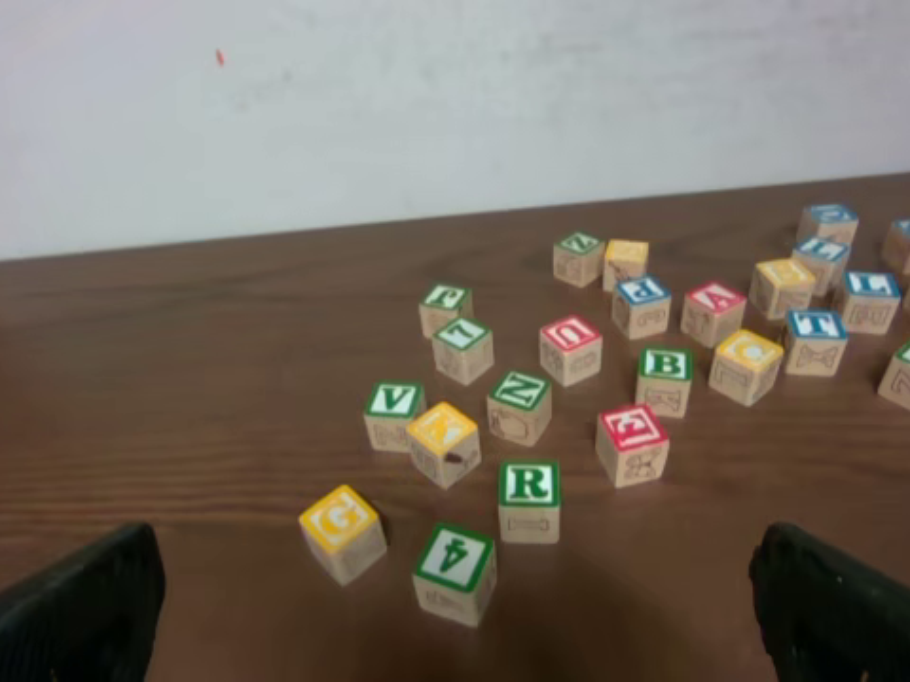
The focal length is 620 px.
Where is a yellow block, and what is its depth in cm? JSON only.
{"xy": [340, 518], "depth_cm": 30.4}
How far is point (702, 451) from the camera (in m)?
0.351
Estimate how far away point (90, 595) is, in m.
0.079
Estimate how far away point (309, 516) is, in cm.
30.7
